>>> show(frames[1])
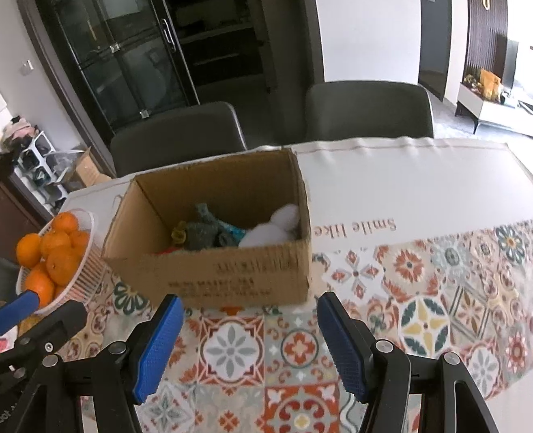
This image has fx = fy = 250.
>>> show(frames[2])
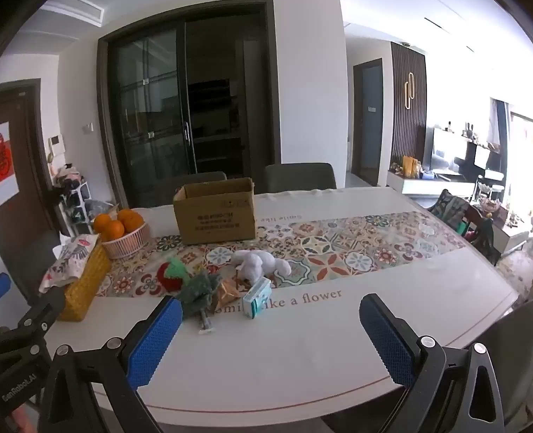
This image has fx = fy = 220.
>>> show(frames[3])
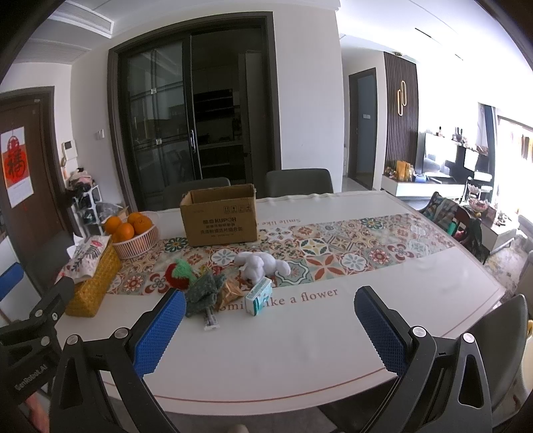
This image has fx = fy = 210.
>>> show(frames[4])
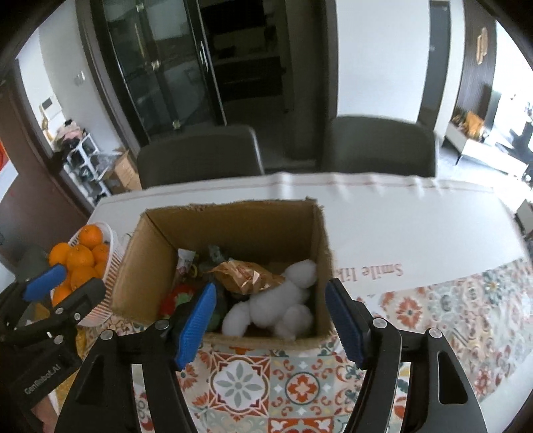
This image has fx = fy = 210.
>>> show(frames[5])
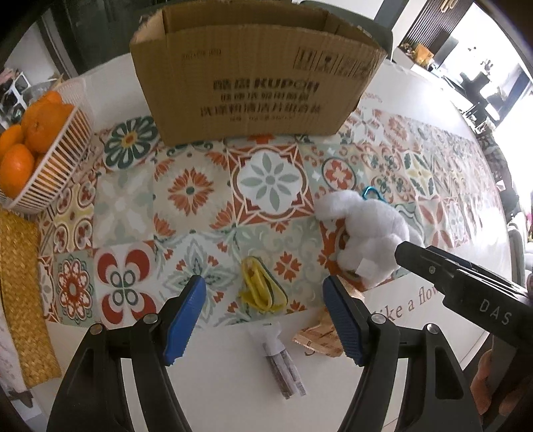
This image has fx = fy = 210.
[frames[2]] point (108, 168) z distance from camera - 1557 millimeters
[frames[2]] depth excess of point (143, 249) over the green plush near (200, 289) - 238 millimeters
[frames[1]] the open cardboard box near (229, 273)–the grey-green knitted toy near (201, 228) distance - 101 millimeters
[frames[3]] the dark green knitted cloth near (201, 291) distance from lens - 400 millimeters
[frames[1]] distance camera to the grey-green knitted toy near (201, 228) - 326 millimeters
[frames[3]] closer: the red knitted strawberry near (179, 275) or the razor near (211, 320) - The razor
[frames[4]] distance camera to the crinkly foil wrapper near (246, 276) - 221 millimeters
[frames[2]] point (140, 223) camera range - 615 millimeters
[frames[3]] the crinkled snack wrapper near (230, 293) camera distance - 433 millimeters
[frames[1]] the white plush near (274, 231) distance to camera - 317 millimeters
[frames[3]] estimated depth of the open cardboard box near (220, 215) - 598 millimeters
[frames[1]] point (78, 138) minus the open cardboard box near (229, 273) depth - 1047 millimeters
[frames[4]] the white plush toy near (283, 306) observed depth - 228 millimeters
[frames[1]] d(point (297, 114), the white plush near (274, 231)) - 1469 millimeters
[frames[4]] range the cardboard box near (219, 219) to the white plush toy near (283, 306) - 130 millimeters
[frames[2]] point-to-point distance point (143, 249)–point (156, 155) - 1377 millimeters
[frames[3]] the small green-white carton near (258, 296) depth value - 396 millimeters
